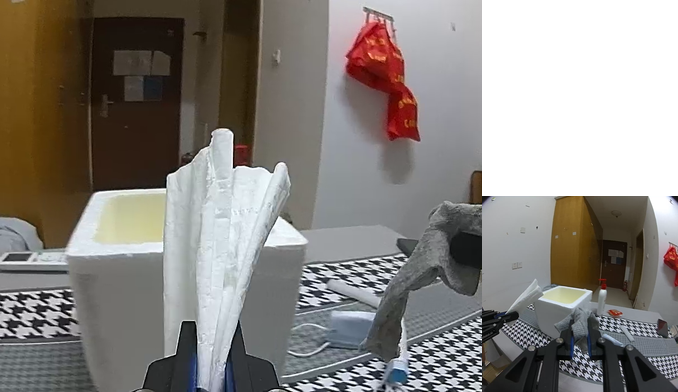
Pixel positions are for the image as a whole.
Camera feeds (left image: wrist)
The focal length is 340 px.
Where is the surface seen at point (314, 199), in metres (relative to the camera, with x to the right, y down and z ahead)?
(0.362, 0.011, 1.665)

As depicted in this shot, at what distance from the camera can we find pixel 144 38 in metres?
3.565

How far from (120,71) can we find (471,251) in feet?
13.146

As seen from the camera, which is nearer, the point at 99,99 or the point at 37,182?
the point at 37,182

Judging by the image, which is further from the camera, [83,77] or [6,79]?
[83,77]

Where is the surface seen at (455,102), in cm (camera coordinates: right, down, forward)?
(136.9, -63.6, 183.5)

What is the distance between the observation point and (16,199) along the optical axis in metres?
1.280

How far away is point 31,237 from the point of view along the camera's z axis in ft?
4.111

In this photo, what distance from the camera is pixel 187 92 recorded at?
3902mm

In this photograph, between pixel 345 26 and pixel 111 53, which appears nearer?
pixel 345 26

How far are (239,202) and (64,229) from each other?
207.8cm

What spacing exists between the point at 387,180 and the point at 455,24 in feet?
3.921

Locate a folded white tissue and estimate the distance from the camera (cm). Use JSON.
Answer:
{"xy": [226, 261], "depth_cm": 11.7}

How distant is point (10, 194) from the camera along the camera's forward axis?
1263 mm

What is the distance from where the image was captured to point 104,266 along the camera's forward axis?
21.0 cm

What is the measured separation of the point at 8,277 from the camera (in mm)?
449

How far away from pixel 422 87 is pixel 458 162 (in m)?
0.618

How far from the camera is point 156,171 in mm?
4021
